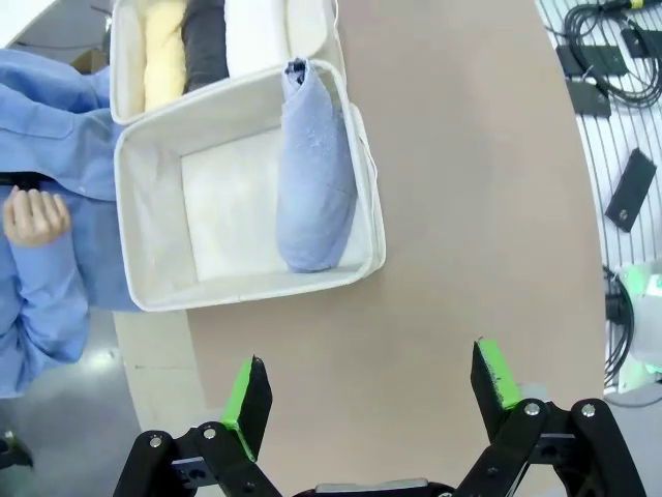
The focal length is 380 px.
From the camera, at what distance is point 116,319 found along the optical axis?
1.605 m

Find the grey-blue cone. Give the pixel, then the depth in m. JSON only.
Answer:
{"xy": [313, 171], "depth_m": 0.349}

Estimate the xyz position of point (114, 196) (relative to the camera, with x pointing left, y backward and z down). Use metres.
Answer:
(0.333, -0.510, -0.089)

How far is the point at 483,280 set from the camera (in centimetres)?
44.6

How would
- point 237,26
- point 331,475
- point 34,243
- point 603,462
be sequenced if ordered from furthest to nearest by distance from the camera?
point 331,475 → point 237,26 → point 34,243 → point 603,462

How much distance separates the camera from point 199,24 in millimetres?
425

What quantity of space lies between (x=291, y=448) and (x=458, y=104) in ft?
1.763

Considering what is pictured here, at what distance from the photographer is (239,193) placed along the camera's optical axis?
0.500 meters

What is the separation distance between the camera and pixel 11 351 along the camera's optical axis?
0.381m

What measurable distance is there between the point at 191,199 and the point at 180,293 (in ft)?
0.478

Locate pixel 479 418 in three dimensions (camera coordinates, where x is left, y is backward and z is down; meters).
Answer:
(-0.204, -0.450, 0.226)

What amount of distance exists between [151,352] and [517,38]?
1.745 m

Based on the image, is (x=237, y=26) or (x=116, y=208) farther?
(x=116, y=208)

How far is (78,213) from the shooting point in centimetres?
45.3

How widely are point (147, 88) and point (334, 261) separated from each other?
0.352m

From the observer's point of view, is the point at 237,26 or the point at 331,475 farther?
the point at 331,475

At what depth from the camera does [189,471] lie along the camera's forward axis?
0.298 ft

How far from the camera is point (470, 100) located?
1.439 feet
